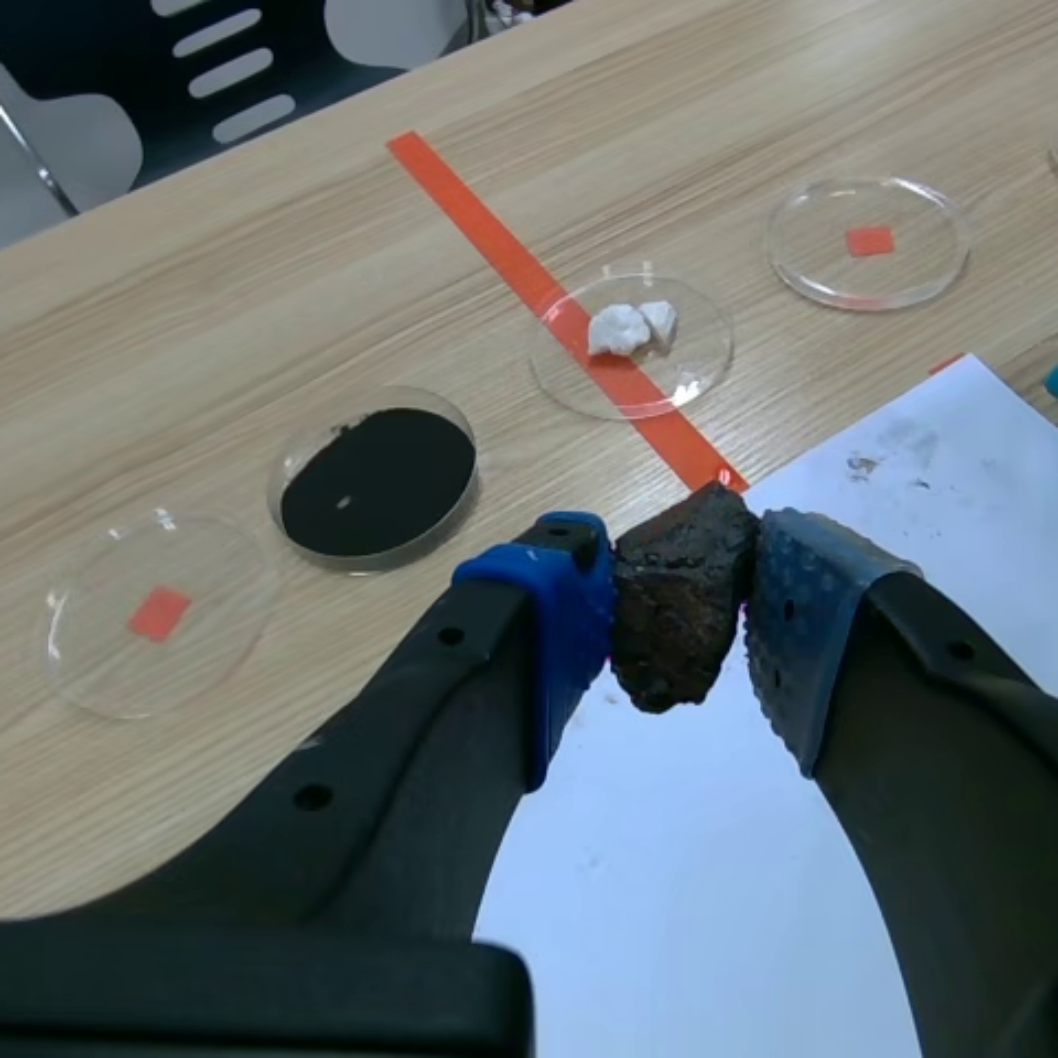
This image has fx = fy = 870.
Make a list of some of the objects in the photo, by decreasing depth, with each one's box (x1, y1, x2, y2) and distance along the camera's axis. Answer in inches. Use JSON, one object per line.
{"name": "clear petri dish", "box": [769, 176, 970, 311], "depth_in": 16.1}
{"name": "white chunk", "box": [639, 300, 677, 350], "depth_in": 15.1}
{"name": "white chunk", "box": [589, 304, 652, 355], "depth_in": 14.9}
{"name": "clear petri dish", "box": [529, 269, 734, 421], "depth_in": 14.9}
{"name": "clear petri dish", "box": [267, 388, 478, 573], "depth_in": 14.3}
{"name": "black powder", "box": [280, 408, 476, 558], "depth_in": 14.2}
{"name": "clear petri dish", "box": [46, 509, 278, 719], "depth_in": 13.4}

